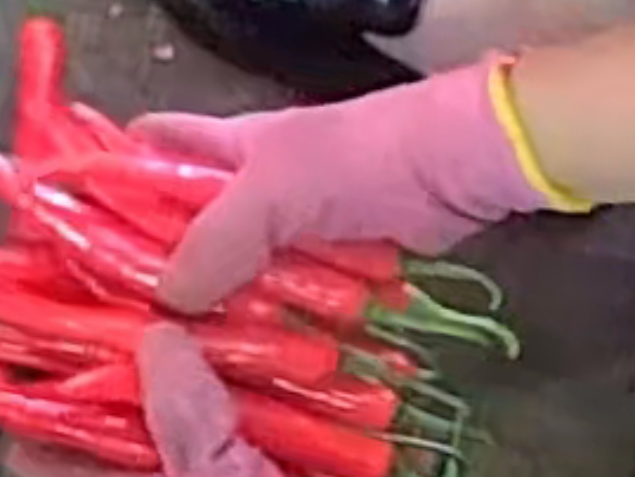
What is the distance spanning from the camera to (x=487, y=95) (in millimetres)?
497

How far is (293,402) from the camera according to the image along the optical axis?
54.7cm

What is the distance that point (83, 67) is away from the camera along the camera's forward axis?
66.5cm

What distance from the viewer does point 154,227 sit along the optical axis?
0.531m

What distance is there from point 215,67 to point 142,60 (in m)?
0.034

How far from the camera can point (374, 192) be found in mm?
510

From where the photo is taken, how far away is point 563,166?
49.3 centimetres

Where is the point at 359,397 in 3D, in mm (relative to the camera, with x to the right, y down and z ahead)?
(15, 58, 552)

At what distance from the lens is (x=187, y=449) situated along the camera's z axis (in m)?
0.493

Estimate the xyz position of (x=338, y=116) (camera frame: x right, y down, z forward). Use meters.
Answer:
(0.007, -0.043, 0.518)

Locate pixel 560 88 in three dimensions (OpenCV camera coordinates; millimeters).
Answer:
(76, -48, 475)

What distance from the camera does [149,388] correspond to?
19.67 inches

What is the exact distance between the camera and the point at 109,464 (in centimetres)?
53.5

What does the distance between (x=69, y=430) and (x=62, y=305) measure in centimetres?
4.8
